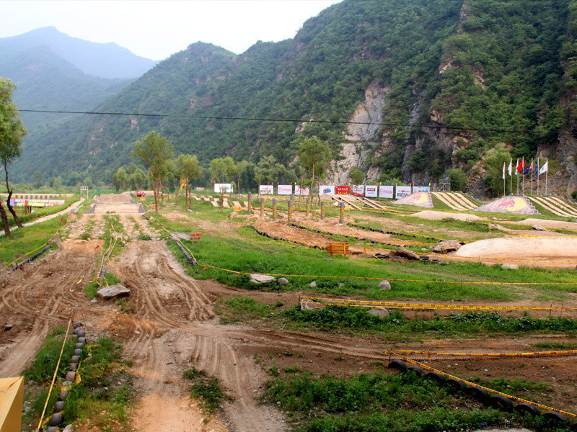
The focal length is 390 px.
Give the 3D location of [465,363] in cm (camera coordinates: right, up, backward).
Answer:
(381, -319, -831)

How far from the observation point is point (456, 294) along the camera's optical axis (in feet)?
41.7

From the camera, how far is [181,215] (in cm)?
4116

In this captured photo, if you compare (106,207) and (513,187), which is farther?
(513,187)

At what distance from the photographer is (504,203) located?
43812 millimetres

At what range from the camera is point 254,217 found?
38.6 meters

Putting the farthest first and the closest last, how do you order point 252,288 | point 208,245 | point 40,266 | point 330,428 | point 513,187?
point 513,187 > point 208,245 > point 40,266 > point 252,288 > point 330,428

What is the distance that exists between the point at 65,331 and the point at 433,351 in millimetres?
9133

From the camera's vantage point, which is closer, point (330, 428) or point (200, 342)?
point (330, 428)

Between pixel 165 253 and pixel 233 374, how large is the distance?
1387 centimetres

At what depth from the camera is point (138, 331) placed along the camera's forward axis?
1035cm

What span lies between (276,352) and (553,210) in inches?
1703

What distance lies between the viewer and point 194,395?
720cm

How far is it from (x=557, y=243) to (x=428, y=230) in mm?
11487

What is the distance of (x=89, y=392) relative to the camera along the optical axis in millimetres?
7129

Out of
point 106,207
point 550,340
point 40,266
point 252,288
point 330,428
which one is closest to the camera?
point 330,428

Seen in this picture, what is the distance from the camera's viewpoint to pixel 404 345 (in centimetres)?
918

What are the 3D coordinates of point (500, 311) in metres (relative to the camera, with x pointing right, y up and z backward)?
(6.17, -2.78, -11.23)

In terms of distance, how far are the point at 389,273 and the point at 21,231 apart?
25.4m

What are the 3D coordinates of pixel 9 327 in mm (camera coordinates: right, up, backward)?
(-7361, -2954, -10180)

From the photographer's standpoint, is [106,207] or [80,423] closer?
[80,423]

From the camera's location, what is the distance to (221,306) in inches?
488

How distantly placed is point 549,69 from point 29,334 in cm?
9332
